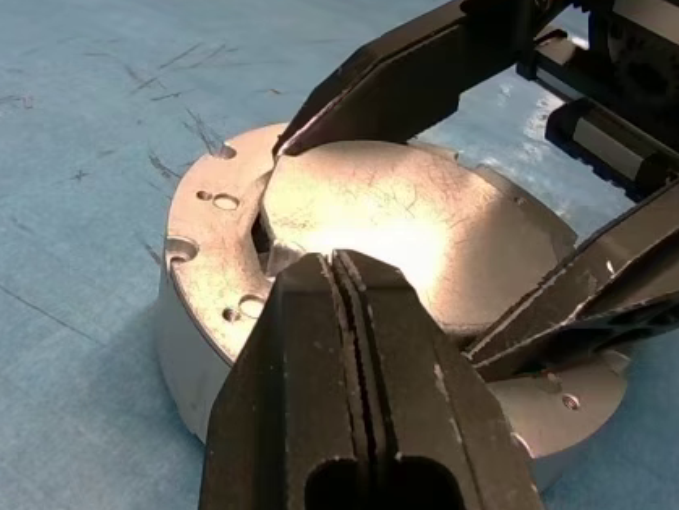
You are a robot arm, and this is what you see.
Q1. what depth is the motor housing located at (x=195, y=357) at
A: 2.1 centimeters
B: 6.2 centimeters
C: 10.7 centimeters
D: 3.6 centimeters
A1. C

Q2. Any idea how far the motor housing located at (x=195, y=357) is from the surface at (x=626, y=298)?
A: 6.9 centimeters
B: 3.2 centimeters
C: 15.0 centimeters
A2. A

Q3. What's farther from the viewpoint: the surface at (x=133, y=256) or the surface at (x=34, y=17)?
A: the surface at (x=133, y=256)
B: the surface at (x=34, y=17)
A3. B

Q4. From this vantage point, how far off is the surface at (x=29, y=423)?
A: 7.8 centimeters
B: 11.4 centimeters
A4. B

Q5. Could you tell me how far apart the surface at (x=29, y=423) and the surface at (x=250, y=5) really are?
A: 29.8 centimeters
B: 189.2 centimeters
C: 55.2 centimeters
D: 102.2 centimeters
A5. A

